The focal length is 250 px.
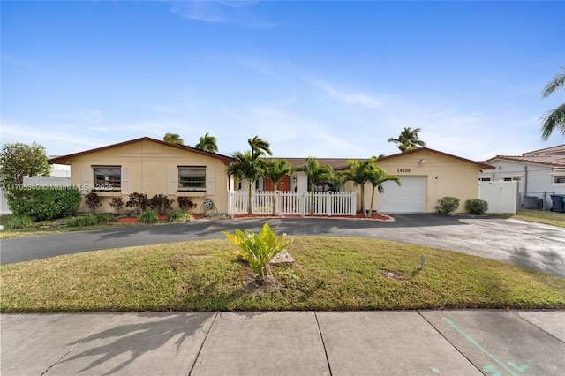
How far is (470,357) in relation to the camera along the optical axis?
2.56 meters

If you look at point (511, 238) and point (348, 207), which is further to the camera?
point (348, 207)

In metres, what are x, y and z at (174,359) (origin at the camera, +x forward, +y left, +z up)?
(2.48, 1.08, -1.71)

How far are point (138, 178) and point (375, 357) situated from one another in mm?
12887

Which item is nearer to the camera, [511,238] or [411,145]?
[511,238]

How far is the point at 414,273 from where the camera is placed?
4.45 meters

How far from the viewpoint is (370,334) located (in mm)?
2898

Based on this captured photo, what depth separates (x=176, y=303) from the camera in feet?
11.6

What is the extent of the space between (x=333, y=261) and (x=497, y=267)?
3243 millimetres

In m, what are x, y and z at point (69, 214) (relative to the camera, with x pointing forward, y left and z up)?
(11.11, 9.53, -1.16)

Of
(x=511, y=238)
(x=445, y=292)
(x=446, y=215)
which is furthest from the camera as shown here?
(x=446, y=215)

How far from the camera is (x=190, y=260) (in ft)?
15.7

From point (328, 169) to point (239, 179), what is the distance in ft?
14.6

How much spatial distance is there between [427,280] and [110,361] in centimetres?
448

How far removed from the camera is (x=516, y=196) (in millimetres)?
14234

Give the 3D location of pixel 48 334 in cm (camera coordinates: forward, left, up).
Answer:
(290, 273, -171)

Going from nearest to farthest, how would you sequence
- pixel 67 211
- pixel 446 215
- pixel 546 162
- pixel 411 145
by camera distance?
pixel 67 211 < pixel 446 215 < pixel 546 162 < pixel 411 145

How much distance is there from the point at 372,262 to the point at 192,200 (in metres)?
9.88

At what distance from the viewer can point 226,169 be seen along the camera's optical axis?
12.5 meters

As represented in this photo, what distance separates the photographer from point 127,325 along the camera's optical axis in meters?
3.06

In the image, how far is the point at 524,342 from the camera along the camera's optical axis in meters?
2.81

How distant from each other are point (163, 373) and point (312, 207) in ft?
34.1

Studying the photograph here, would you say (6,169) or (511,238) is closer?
(511,238)
